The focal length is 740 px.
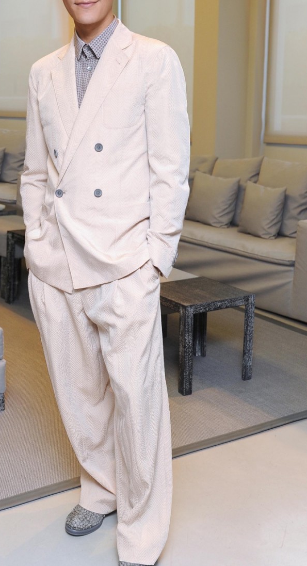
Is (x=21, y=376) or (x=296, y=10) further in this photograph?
(x=296, y=10)

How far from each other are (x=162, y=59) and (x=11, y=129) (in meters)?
7.39

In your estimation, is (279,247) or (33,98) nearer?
(33,98)

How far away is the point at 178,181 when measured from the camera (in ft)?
5.70

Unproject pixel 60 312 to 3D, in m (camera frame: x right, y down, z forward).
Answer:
(-0.24, 0.08, 1.87)

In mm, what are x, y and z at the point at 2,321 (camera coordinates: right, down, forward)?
(-862, 220, 4235)

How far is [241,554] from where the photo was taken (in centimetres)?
205

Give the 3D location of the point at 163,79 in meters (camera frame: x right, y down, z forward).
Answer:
(0.02, -0.47, 1.70)

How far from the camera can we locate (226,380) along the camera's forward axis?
3.38 meters

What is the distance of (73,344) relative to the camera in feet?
6.23

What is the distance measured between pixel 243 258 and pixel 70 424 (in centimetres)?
280

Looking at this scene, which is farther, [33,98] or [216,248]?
[216,248]

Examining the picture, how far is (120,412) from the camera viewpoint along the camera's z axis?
1815mm

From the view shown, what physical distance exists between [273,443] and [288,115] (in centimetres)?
396

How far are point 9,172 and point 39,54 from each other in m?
2.18

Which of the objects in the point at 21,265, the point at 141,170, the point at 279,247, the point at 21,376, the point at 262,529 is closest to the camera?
the point at 141,170

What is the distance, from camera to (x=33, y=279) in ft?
6.23

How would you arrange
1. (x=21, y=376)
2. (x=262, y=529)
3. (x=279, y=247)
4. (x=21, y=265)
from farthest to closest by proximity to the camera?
1. (x=21, y=265)
2. (x=279, y=247)
3. (x=21, y=376)
4. (x=262, y=529)

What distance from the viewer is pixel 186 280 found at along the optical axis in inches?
142

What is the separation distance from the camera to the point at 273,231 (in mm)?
4767

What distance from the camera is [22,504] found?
90.1 inches

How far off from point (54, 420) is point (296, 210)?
250 cm

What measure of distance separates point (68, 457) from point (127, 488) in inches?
29.5
